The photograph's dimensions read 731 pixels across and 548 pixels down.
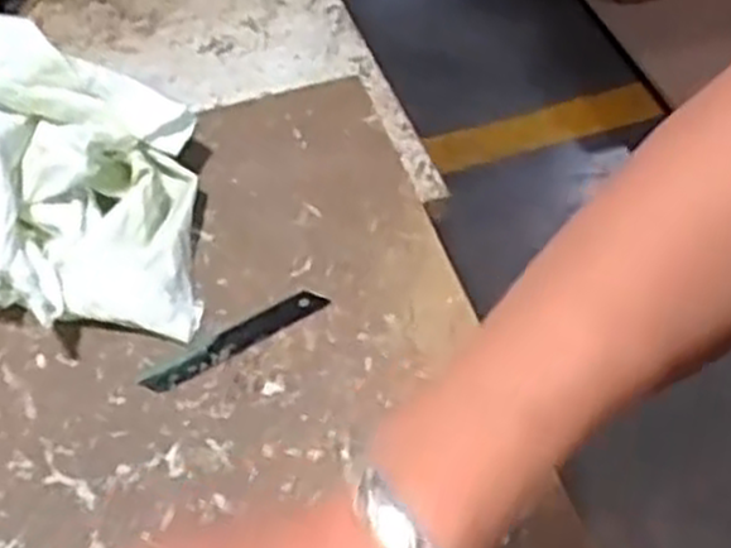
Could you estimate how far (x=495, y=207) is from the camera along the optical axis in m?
1.901

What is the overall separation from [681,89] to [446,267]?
5.517ft

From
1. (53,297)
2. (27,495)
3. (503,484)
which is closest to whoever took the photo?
(503,484)

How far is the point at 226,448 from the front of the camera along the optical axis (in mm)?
491

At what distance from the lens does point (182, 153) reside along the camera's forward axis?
1.982ft

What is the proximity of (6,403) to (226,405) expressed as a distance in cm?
10.9

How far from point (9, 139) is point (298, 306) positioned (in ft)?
0.590

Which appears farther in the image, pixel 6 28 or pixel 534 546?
pixel 6 28

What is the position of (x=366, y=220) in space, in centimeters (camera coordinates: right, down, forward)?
(0.2, -3.1, 58.0)

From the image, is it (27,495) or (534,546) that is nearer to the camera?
(534,546)

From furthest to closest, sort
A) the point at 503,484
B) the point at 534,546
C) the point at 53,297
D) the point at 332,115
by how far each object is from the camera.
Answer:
the point at 332,115
the point at 53,297
the point at 534,546
the point at 503,484

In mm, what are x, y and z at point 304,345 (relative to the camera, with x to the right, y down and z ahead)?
(-30, 36, 524)

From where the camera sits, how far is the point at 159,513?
1.549 ft

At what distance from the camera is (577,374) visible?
0.306 m

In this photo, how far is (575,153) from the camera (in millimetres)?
1871

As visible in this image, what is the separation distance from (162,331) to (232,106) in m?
0.195

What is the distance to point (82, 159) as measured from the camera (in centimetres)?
54.2

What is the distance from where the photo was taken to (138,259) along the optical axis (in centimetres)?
54.8

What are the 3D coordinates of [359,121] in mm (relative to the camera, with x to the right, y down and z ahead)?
(-3, -98, 641)

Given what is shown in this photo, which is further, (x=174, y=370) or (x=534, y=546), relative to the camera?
(x=174, y=370)

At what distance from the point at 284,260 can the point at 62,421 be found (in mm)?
139

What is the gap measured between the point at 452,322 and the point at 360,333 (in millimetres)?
49

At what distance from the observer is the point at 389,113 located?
0.667 meters
